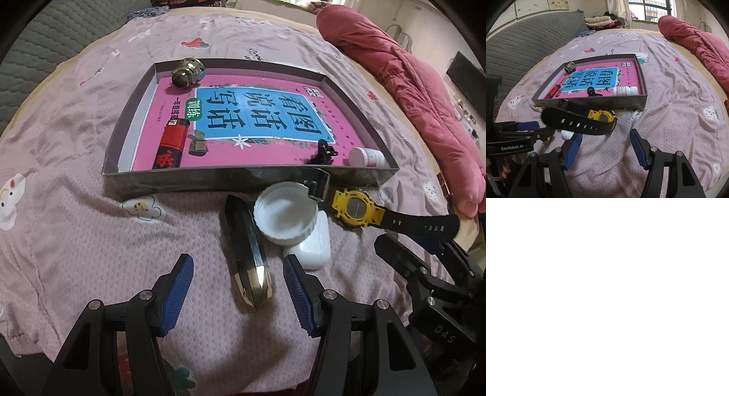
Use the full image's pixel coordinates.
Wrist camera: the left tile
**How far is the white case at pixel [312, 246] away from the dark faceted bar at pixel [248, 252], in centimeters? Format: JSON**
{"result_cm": 5.5}

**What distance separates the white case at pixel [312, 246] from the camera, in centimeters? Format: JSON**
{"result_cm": 14.2}

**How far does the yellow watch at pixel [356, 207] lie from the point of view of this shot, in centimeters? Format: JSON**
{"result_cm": 16.5}

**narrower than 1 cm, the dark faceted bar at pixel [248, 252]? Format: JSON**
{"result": false}

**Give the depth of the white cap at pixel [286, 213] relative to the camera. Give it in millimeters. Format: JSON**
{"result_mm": 146}

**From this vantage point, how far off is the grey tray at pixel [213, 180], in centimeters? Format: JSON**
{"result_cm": 13.5}

